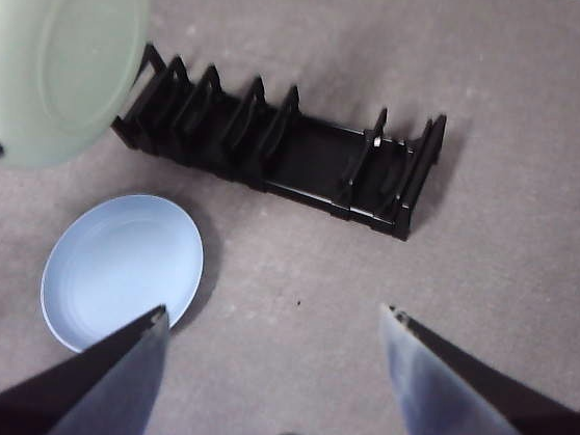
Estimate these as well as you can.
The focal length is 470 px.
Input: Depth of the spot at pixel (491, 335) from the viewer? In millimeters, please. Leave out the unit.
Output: 465
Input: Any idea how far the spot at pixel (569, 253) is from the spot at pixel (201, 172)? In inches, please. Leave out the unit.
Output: 17.1
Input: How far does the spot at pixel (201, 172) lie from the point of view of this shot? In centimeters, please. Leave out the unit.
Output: 61.4
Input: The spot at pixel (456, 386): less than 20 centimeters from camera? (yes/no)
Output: yes
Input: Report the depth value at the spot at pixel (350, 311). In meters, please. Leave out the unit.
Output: 0.499
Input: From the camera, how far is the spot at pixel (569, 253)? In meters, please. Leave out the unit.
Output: 0.486
